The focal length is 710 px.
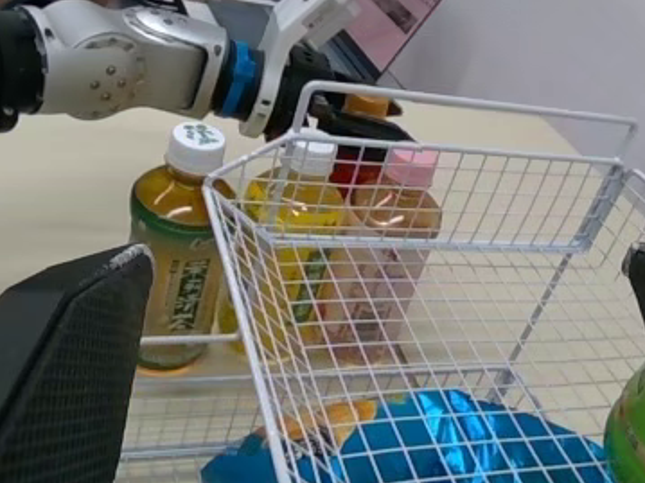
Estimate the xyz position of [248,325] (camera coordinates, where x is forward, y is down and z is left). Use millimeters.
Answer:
(216, 25, 22)

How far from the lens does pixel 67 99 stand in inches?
14.16

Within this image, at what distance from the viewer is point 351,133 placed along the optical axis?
1.368 feet

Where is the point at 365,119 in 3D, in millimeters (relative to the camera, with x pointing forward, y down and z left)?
(425, -75, -26)

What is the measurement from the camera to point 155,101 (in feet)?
1.314

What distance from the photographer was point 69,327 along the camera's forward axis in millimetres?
72

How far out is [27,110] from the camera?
0.352 meters

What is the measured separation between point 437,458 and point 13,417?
9.31 inches

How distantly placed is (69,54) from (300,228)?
0.482 ft

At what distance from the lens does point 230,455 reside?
1.132 ft

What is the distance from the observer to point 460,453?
10.91 inches

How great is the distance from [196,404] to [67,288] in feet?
1.140

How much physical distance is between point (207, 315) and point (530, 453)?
0.188m

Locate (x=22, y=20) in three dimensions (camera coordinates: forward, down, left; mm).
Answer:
(339, -108, 147)

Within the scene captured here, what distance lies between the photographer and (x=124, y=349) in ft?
0.292

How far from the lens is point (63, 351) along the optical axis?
0.071 metres
